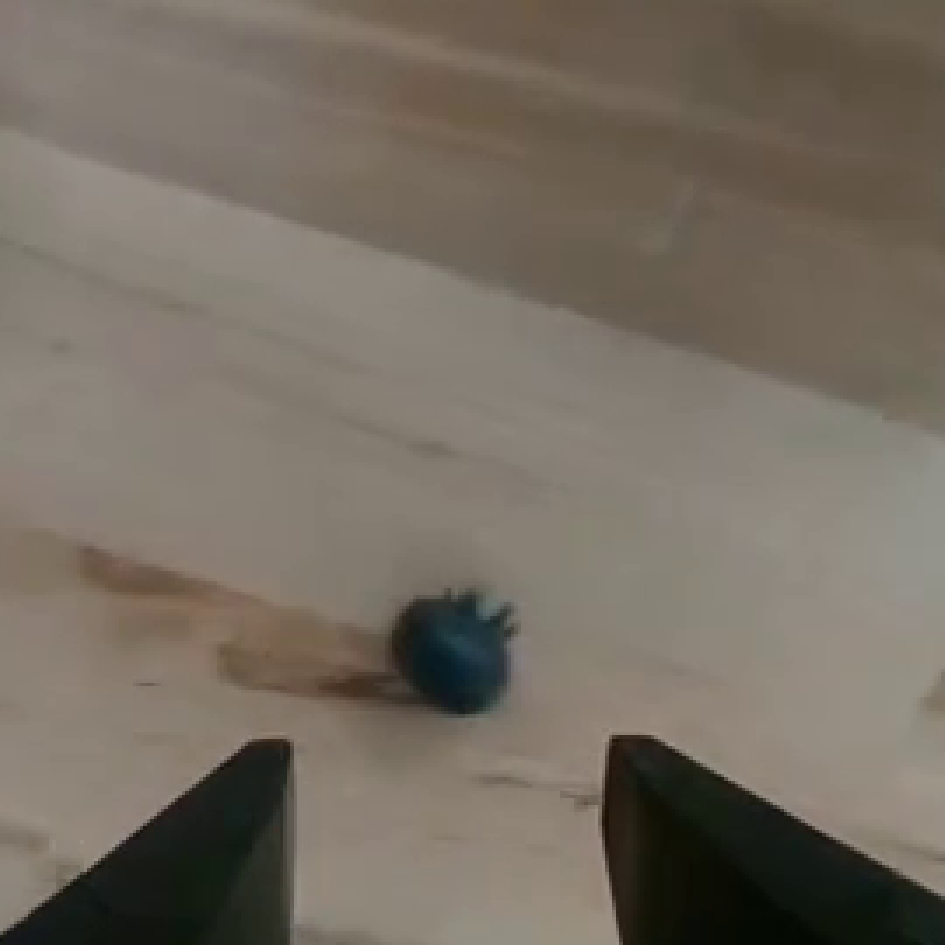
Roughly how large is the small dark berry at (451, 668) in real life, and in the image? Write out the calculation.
True span: about 1.4 cm
Edge pixels: (451, 593), (451, 712)
Apparent span = 712 - 593 = 119 px
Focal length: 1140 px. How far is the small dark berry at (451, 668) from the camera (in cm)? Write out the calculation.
Depth = focal length * true span / apparent span = 1140 * 1.4 / 119 = 13.4 cm
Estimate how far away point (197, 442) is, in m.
0.132
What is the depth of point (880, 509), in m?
0.132
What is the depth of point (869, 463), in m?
0.130
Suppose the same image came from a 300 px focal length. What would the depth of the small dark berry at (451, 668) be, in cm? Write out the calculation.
Depth = focal length * true span / apparent span = 300 * 1.4 / 119 = 3.5 cm
